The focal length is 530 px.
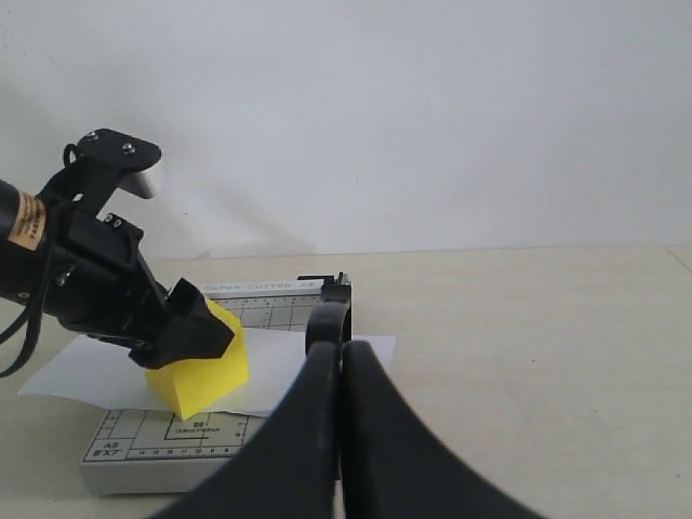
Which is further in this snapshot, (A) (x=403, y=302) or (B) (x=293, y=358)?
(A) (x=403, y=302)

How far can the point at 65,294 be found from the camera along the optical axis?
309 millimetres

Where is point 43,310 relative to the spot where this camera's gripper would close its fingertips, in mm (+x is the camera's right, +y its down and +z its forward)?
(-171, 13, 190)

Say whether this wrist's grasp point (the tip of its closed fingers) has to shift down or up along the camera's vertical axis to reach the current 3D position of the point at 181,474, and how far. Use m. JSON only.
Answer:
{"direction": "down", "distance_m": 0.141}

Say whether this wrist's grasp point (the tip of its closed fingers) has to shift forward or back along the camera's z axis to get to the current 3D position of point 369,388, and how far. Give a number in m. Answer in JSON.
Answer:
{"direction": "back", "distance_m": 0.027}

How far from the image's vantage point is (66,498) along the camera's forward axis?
403 millimetres

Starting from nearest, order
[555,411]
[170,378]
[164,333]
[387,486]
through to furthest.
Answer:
[387,486] → [164,333] → [170,378] → [555,411]

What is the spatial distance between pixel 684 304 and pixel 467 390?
279 millimetres

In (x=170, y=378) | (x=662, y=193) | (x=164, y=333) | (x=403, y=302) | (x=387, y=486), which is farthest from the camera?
(x=662, y=193)

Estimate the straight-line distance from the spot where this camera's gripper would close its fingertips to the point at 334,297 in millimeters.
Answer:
423

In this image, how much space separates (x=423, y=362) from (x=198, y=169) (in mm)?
364

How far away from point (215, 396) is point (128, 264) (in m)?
0.153

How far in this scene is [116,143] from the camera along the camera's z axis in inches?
13.34

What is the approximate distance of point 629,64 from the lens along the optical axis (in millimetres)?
588

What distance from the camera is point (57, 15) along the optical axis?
59.3cm

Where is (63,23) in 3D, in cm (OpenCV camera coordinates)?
(-30.6, -22.8, 59.7)

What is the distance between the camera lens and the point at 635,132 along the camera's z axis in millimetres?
623

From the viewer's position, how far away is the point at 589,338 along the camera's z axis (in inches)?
20.97

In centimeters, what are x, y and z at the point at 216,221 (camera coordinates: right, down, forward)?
(-16.3, -1.1, 70.6)

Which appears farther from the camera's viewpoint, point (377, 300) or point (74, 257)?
point (377, 300)

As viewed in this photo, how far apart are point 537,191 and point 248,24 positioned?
395 mm

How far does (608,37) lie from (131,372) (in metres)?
0.581

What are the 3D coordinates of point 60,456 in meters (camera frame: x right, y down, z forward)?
(-0.228, 0.185, 0.439)

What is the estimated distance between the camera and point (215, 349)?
379mm

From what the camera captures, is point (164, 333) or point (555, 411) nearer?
point (164, 333)

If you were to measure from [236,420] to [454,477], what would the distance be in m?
0.376

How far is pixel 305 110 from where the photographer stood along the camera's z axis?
62.9 cm
